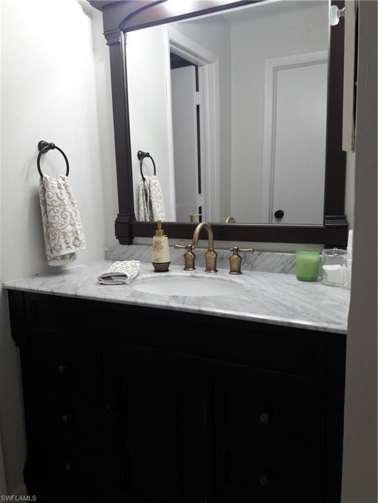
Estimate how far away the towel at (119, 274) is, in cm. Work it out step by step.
Edges: (99, 275), (139, 273)
Real span ≈ 15.5 cm
Apparent span = sqrt((139 - 99)^2 + (275 - 273)^2) = 40 px
Focal length ≈ 410 px
Depth = focal length * real span / apparent span = 410 * 15.5 / 40 = 158.9 cm
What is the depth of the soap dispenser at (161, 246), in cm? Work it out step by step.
Edges: (160, 220), (160, 272)
Real span ≈ 21.3 cm
Apparent span = 272 - 220 = 52 px
Depth = focal length * real span / apparent span = 410 * 21.3 / 52 = 167.9 cm
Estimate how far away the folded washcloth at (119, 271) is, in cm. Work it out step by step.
Edges: (98, 276), (138, 274)
Real span ≈ 15.4 cm
Apparent span = sqrt((138 - 98)^2 + (276 - 274)^2) = 40 px
Depth = focal length * real span / apparent span = 410 * 15.4 / 40 = 157.8 cm
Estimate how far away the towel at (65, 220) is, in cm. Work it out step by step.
Edges: (55, 176), (67, 263)
Real span ≈ 35.0 cm
Apparent span = sqrt((67 - 55)^2 + (263 - 176)^2) = 88 px
Depth = focal length * real span / apparent span = 410 * 35.0 / 88 = 163.1 cm
